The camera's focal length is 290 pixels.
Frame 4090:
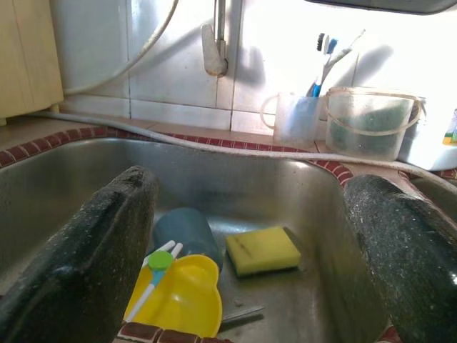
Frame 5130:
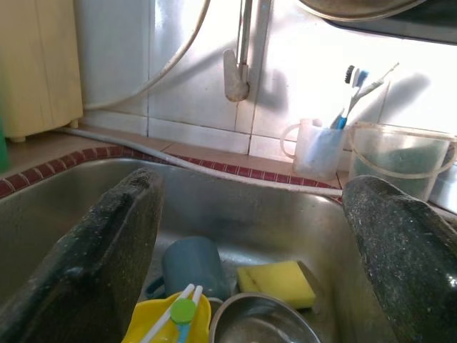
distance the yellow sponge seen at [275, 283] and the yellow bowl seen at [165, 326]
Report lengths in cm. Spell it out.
eighteen centimetres
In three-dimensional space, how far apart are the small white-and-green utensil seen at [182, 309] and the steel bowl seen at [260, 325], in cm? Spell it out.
eleven centimetres
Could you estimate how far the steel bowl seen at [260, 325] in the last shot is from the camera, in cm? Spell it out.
thirty-three centimetres
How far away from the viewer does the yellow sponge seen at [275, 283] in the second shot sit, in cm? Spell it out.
forty centimetres
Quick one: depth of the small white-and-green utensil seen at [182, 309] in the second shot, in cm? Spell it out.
twenty-eight centimetres
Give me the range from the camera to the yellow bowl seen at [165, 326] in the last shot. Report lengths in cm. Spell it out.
twenty-seven centimetres
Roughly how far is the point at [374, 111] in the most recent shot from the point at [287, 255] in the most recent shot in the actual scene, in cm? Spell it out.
twenty-five centimetres
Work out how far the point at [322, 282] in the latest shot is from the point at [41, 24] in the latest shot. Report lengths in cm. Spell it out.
fifty-two centimetres
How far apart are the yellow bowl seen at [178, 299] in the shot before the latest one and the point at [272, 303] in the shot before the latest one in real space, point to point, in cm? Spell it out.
thirteen centimetres
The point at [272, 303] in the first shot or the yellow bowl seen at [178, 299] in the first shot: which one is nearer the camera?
the yellow bowl seen at [178, 299] in the first shot
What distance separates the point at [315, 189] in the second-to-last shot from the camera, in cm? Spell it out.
forty centimetres
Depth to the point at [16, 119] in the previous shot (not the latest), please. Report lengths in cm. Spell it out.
forty-four centimetres
